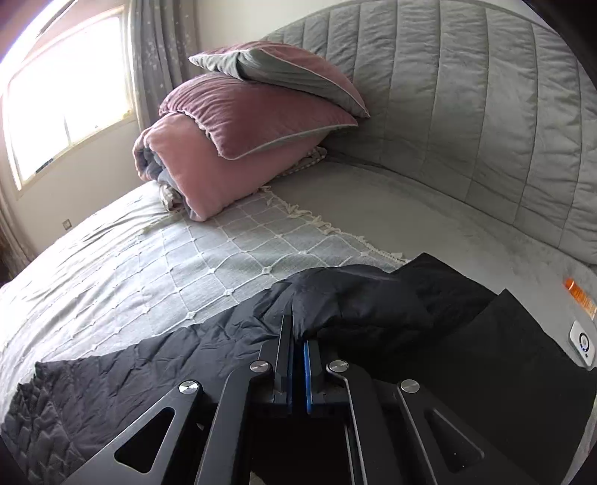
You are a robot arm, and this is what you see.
Camera distance of the rolled pink blanket located at 209,168? Answer: approx. 50.4 cm
Camera distance of the gray padded headboard located at 466,112? Answer: approx. 35.5 cm
Camera distance of the light cover located at 209,261? Answer: approx. 44.7 cm
Camera distance of the surface at 371,94? Answer: approx. 51.2 cm
Camera distance of the surface at 396,188? Answer: approx. 60.0 cm
Camera distance of the surface at 385,205? Answer: approx. 54.6 cm
